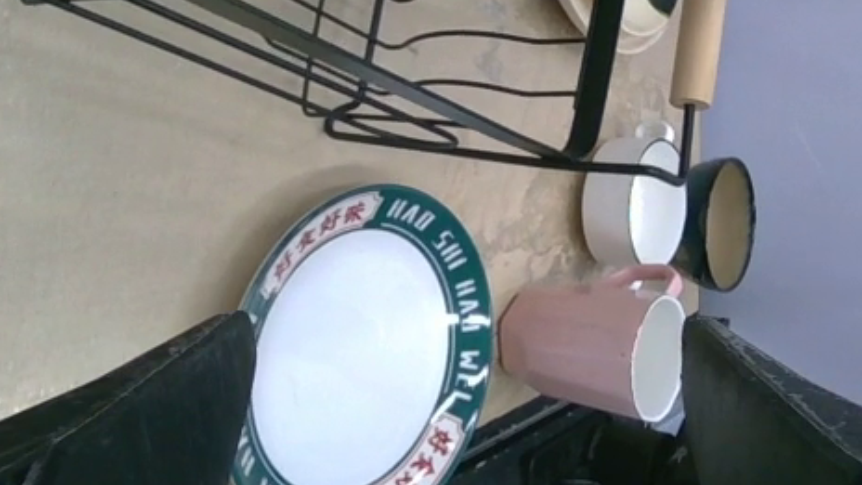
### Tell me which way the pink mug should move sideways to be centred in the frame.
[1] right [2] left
2

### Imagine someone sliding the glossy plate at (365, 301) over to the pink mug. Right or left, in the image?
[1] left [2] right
2

